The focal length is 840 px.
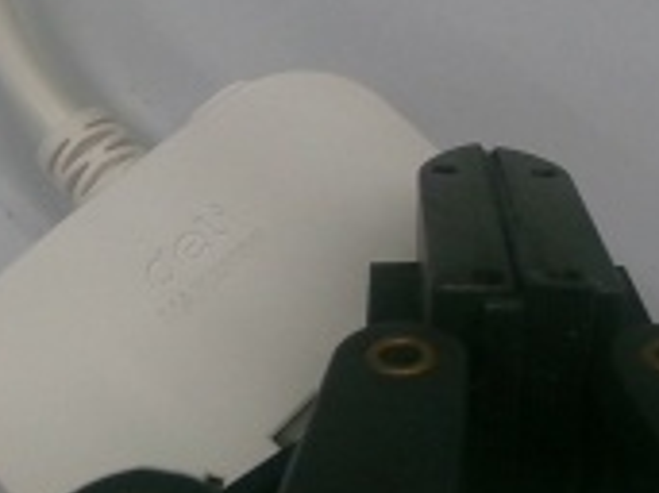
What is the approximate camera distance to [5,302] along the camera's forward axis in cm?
10.8

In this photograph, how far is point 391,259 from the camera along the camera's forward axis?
0.11 meters

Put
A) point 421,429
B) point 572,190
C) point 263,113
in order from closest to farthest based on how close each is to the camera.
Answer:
point 421,429 → point 572,190 → point 263,113

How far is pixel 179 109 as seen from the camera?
0.498ft

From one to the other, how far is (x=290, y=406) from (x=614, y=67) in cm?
9.8

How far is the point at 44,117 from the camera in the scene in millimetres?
128

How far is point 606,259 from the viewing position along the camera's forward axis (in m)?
0.08

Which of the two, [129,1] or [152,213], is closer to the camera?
[152,213]

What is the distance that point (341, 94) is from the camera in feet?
0.39

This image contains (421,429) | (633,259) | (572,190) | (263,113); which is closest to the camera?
(421,429)

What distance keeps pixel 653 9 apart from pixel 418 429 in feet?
0.43

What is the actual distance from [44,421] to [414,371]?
0.05 meters

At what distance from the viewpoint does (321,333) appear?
0.354 ft

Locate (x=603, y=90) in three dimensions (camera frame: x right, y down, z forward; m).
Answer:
(0.053, -0.030, 0.157)

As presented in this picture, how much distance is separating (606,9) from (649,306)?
6.2cm

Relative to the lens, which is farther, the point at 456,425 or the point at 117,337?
the point at 117,337

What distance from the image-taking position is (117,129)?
127 mm

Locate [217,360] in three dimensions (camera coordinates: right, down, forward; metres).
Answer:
(-0.013, 0.014, 0.106)

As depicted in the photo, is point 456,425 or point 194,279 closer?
point 456,425

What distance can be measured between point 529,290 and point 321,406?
0.87 inches

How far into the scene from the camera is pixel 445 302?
0.08m

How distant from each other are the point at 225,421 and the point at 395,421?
44mm

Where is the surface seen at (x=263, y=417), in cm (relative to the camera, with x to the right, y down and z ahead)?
(-0.8, 2.0, 10.5)
